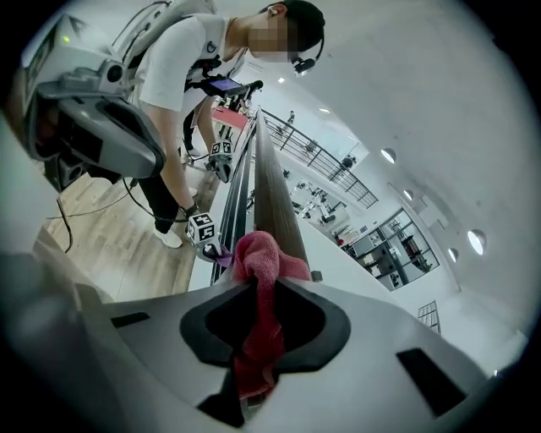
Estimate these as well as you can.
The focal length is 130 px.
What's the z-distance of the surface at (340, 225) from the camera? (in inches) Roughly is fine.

Around 322 inches

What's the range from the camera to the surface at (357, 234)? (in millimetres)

Around 6964 millimetres

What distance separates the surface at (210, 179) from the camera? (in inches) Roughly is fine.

Around 71 inches

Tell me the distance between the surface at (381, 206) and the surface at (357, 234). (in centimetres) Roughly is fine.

Around 221 centimetres

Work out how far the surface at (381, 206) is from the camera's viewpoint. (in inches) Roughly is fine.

Around 240 inches

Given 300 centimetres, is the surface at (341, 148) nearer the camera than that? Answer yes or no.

No

